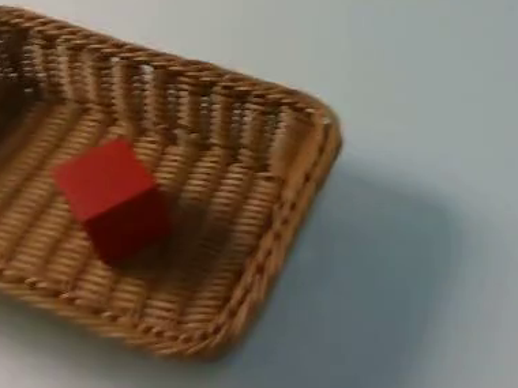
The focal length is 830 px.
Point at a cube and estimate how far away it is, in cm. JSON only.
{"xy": [111, 195], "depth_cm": 50.5}
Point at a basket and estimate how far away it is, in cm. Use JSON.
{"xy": [281, 207], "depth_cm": 48.9}
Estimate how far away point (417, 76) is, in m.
0.65
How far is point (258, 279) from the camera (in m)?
0.46
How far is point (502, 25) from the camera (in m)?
0.69
